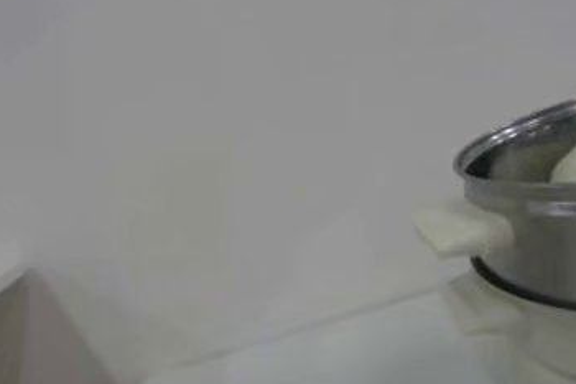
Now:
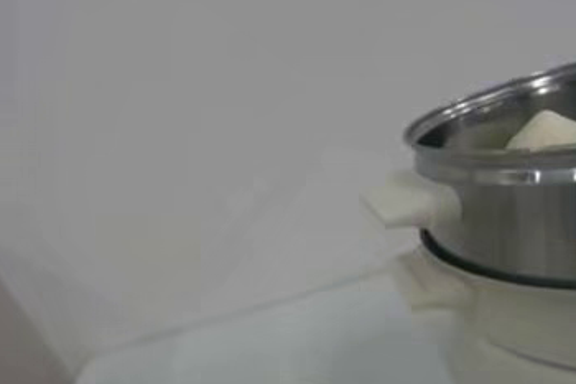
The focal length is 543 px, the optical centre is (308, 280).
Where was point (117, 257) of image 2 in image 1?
[170, 281]
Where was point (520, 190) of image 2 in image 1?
[572, 221]
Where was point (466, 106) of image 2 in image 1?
[513, 131]
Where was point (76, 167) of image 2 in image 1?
[132, 196]
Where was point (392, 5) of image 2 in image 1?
[433, 32]
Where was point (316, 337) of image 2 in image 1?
[365, 356]
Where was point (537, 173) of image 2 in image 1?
out of view
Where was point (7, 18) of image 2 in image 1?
[70, 61]
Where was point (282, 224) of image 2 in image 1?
[328, 246]
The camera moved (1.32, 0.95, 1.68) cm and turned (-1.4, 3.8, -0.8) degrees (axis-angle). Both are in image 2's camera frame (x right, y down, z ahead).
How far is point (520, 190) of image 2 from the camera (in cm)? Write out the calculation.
In image 1: (572, 221)
Lens distortion: small
Without the rotation = (572, 221) rotated by (1.4, -3.8, 0.8) degrees = (530, 213)
Disparity in y = 213 − 190 = 23 px
Pixels from centre = 213 − 280 = -67 px
Depth = (focal length × move down − pixels from centre × move ahead) ÷ disparity = (543 × 0.95 − (-67) × 1.68) ÷ 23 = (515.85 − (-112.56)) ÷ 23 = 628.41 ÷ 23 = 27.3 cm
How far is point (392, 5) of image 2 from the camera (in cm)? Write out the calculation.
In image 1: (433, 32)
Lens distortion: small
Without the rotation = (433, 32) rotated by (1.4, -3.8, 0.8) degrees = (400, 21)
Disparity in y = 21 − 5 = 16 px
Pixels from centre = 21 − 280 = -259 px
Depth = (focal length × move down − pixels from centre × move ahead) ÷ disparity = (543 × 0.95 − (-259) × 1.68) ÷ 16 = (515.85 − (-435.12)) ÷ 16 = 950.97 ÷ 16 = 59.4 cm
